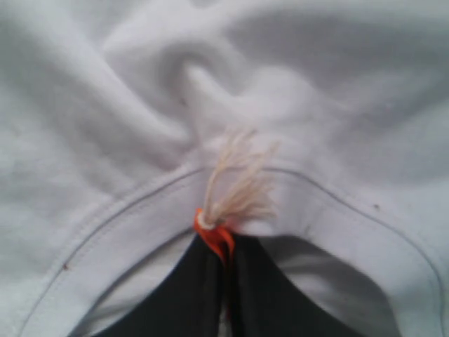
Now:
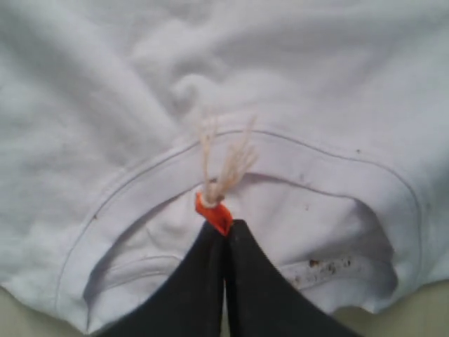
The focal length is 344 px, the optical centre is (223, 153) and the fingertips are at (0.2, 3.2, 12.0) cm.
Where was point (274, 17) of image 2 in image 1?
out of view
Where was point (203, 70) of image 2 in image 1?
[211, 64]
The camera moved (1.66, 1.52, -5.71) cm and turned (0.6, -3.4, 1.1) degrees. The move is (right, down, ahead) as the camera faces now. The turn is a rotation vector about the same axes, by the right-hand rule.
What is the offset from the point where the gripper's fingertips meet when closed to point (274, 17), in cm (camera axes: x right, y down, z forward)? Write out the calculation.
Match in image 1: out of view, so can't triangulate
Depth ≈ 16.3 cm
Right of the camera = (x - centre x) · depth / focal length = (274 - 223) · 16.3 / 344 = 2.4 cm
Down from the camera = (y - centre y) · depth / focal length = (17 - 153) · 16.3 / 344 = -6.4 cm
Offset = (right, down, depth) - fingertips = (2.4, -6.4, 16.3) - (0.2, 3.2, 12.0) = (2.2, -9.6, 4.3) cm
Would closing now pinch that exact spot? no
